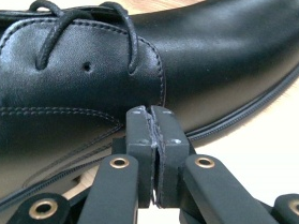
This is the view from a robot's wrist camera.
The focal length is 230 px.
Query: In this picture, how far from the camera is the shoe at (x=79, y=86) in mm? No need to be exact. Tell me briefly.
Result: Roughly 88 millimetres from the viewpoint.
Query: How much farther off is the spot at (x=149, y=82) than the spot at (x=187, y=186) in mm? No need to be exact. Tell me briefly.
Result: The spot at (x=149, y=82) is farther by 31 millimetres.
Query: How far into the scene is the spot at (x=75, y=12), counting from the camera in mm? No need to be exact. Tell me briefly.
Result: 85 millimetres.
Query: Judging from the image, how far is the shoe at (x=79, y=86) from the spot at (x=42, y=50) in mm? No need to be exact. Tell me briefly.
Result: My estimate is 18 millimetres.
